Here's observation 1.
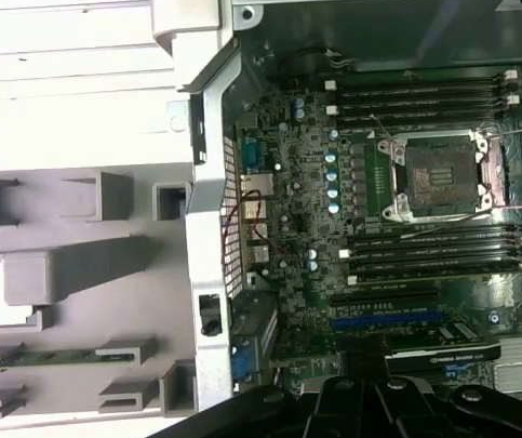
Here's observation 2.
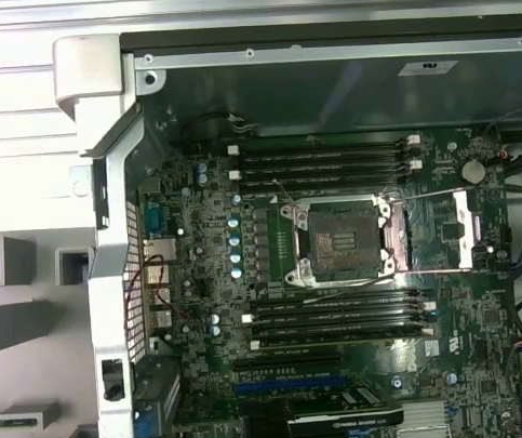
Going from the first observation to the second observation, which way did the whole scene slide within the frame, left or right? left
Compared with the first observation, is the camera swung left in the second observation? no
